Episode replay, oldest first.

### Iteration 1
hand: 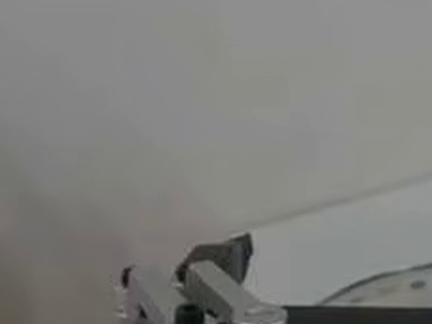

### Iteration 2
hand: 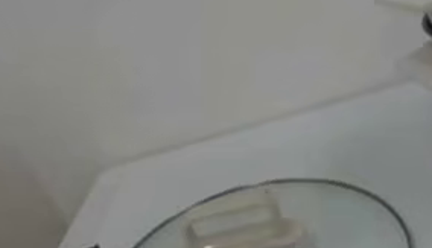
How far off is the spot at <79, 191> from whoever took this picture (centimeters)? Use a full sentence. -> The camera's distance to the spot at <79, 191> comes out to 83.0 cm.

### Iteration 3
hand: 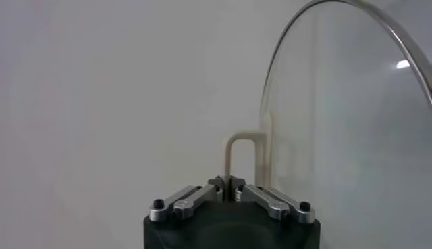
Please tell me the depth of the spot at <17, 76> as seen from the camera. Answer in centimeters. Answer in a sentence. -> Looking through the camera, the spot at <17, 76> is about 55.1 cm away.
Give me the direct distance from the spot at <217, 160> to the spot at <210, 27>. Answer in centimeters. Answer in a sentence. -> The vector from the spot at <217, 160> to the spot at <210, 27> has a length of 31.2 cm.

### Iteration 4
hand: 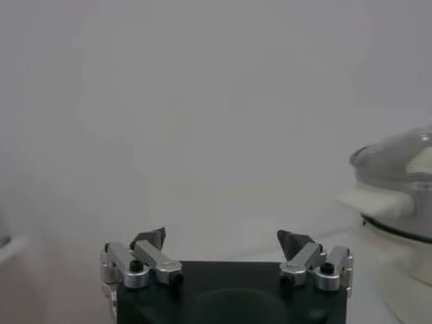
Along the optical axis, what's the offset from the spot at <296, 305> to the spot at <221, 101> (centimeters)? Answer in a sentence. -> The range offset of the spot at <221, 101> beyond the spot at <296, 305> is 51.1 cm.
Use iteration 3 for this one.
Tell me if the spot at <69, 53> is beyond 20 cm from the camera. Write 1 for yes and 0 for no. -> 1
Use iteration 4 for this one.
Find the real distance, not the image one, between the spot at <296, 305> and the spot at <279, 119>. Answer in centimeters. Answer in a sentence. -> The actual distance between the spot at <296, 305> and the spot at <279, 119> is close to 54.3 cm.
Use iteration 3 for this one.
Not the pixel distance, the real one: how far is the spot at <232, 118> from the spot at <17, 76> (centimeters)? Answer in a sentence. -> Measured in 3D, the distance from the spot at <232, 118> to the spot at <17, 76> is 54.6 cm.
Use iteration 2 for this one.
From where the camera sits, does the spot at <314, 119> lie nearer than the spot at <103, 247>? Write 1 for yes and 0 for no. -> 0
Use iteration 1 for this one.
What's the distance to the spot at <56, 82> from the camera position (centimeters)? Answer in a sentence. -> As far as I can tell, the spot at <56, 82> is 80.4 cm from the camera.
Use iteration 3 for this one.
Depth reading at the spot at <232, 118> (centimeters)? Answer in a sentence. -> The distance from the camera to the spot at <232, 118> is 52.9 cm.
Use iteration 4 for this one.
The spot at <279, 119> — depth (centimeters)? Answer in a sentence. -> From where the picture was taken, the spot at <279, 119> is about 64.0 cm away.
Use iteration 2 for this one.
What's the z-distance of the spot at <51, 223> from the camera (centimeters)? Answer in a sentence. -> The distance between the lens and the spot at <51, 223> is 85.7 cm.
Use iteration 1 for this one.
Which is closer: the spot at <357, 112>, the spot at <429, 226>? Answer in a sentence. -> Of the spot at <357, 112> and the spot at <429, 226>, the shallower in depth is the spot at <429, 226>.
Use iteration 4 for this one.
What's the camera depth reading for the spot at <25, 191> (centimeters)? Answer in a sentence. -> The spot at <25, 191> has a depth from the camera of 69.9 cm.
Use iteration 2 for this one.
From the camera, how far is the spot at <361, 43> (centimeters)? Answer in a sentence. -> The spot at <361, 43> appears at a camera distance of 71.1 cm.
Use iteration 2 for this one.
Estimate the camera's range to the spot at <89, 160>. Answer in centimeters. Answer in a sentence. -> From the lens, the spot at <89, 160> is about 80.6 cm away.
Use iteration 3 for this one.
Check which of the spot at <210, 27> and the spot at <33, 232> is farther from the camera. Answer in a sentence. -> From the camera's viewpoint, the farther of the spot at <210, 27> and the spot at <33, 232> is the spot at <33, 232>.
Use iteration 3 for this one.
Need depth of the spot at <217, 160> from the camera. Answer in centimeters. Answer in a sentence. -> The estimated depth of the spot at <217, 160> from the camera is 54.1 cm.
